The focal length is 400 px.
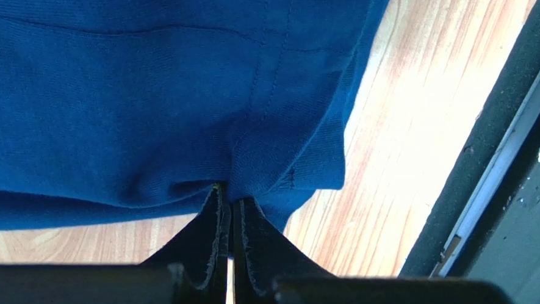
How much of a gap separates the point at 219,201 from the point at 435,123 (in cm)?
9.6

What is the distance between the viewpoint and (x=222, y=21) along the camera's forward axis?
124 mm

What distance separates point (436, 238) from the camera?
0.725 feet

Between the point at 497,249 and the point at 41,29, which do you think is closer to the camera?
the point at 41,29

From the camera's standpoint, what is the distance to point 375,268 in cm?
20.1

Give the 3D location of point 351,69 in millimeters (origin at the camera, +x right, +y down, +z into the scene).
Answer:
(27, -28, 138)

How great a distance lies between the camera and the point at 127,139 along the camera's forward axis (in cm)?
13.4

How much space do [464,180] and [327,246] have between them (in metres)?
0.075

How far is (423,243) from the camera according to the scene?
22.2cm

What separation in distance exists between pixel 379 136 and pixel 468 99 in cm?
3.8

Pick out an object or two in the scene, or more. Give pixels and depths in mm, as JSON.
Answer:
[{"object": "cloth", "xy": [68, 58], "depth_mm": 117}]

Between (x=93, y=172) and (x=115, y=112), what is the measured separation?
25 millimetres

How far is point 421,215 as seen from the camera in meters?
0.190

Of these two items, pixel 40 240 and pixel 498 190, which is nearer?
pixel 40 240

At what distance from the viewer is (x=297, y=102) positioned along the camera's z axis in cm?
13.9

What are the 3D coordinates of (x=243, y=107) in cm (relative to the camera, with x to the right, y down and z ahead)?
(-1.0, -1.6, 13.9)

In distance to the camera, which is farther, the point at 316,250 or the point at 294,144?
the point at 316,250

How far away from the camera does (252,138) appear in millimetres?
141
